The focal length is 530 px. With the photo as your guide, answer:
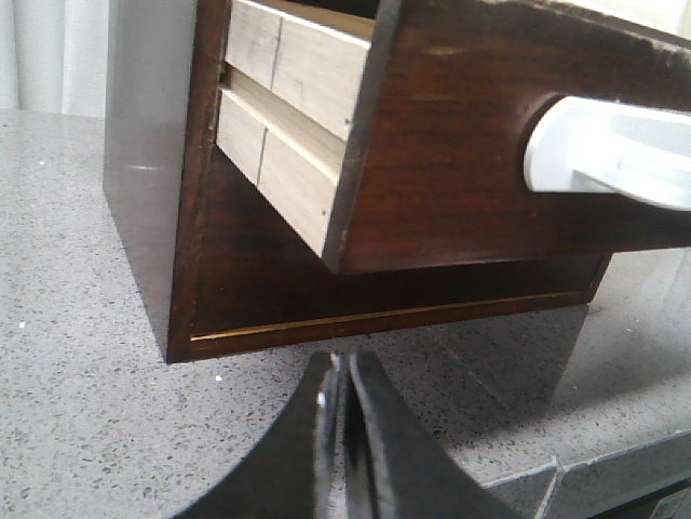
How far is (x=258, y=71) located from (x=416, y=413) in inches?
7.30

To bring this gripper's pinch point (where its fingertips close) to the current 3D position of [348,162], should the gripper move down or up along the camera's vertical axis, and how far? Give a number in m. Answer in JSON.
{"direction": "up", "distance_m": 0.053}

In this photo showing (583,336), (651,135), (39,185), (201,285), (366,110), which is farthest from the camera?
(39,185)

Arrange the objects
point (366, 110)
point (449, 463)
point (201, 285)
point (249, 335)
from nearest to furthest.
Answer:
point (449, 463), point (366, 110), point (201, 285), point (249, 335)

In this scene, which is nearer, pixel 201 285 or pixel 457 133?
pixel 457 133

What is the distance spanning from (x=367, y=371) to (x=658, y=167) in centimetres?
10.7

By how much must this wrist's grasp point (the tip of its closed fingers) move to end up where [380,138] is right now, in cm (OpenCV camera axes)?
(0.9, -5.8, 1.9)

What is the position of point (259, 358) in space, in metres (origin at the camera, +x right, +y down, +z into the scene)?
(-0.047, 0.066, 0.290)

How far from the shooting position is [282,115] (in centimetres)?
18.8

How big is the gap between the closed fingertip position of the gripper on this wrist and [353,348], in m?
0.203

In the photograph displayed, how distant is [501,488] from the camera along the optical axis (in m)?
0.249

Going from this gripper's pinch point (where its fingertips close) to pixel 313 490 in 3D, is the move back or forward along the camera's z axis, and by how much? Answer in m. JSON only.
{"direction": "back", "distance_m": 0.051}

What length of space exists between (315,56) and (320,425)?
0.108 metres

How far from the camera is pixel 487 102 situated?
145 millimetres

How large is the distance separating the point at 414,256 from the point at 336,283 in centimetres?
14.9

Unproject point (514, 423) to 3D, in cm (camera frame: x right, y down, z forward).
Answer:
(9.0, 9.8, 28.5)

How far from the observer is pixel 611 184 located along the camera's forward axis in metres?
0.156

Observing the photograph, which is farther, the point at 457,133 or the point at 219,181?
the point at 219,181

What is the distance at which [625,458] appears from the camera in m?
0.288

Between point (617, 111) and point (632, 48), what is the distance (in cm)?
2.0

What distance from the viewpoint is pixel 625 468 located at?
11.47 inches

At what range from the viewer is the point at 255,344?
29.2 cm

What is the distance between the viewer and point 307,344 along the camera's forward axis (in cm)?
30.9

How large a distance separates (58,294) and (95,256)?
0.168 ft

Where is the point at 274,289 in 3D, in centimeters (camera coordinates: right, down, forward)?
(-3.8, 2.7, 28.4)

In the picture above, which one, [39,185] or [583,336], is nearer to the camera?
[583,336]

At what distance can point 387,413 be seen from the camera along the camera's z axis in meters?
0.085
